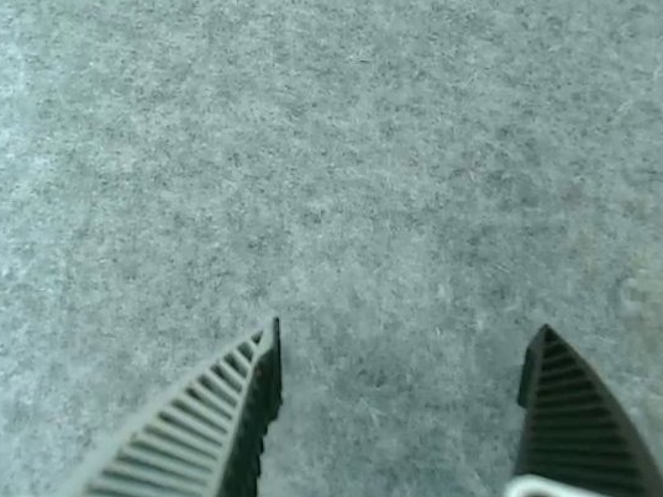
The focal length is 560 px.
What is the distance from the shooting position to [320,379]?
0.19 meters

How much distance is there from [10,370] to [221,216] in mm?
82

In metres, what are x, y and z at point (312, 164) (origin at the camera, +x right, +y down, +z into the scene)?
(-0.007, -0.031, 0.209)

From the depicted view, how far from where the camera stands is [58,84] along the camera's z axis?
209mm

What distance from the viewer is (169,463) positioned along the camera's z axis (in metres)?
0.09

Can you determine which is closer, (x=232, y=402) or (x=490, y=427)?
(x=232, y=402)

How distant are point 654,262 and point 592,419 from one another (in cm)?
14.5

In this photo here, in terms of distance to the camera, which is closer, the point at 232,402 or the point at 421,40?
the point at 232,402

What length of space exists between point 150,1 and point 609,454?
219 mm

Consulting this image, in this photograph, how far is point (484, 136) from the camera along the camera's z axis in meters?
0.22

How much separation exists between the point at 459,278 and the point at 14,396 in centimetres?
15.2

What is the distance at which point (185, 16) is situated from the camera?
8.68 inches

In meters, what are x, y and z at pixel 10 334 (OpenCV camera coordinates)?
(-0.103, 0.028, 0.181)

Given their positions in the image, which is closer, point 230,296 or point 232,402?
point 232,402

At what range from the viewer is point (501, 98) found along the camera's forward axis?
0.23 metres

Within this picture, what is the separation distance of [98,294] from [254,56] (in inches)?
4.21

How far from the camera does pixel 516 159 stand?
22.0 cm

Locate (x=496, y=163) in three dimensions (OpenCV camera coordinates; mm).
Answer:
(65, -33, 219)

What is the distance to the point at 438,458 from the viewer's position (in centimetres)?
18.6

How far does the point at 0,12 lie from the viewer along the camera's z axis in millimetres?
216

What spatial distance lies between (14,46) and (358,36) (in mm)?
132
